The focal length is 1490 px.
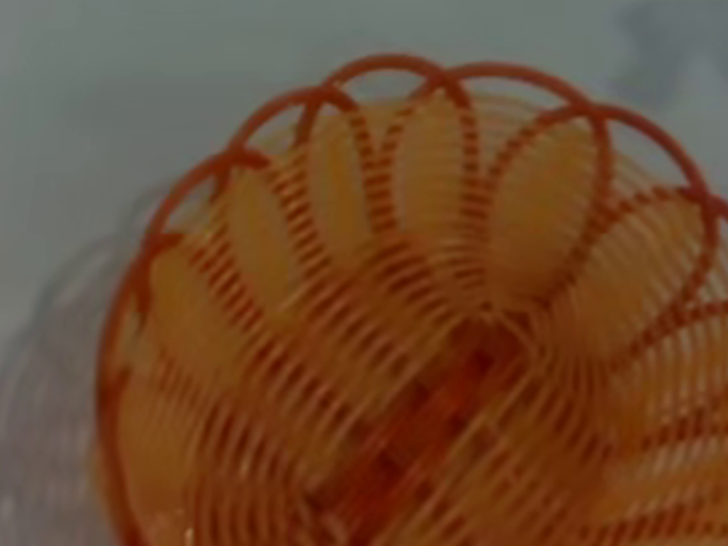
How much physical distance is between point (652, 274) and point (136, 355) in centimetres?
13.2

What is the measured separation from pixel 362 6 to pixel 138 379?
0.543 ft

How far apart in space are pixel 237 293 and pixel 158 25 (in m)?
0.103

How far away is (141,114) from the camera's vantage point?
14.19 inches

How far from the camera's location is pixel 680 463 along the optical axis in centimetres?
32.3

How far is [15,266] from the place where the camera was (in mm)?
324

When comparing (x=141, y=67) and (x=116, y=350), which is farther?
(x=141, y=67)

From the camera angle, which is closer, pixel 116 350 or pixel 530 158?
pixel 116 350

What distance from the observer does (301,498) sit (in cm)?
30.4

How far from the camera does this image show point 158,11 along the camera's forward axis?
0.381 m

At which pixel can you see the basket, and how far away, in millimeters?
(448,404), 327 millimeters

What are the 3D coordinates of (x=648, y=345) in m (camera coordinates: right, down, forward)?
(0.064, 0.016, 0.346)

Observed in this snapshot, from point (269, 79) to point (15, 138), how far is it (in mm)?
72

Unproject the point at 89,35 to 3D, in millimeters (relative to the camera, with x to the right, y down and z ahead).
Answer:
(-68, -59, 368)

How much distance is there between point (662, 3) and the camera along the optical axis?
46.5 cm

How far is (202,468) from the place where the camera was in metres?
0.297

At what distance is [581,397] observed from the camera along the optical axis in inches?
13.33
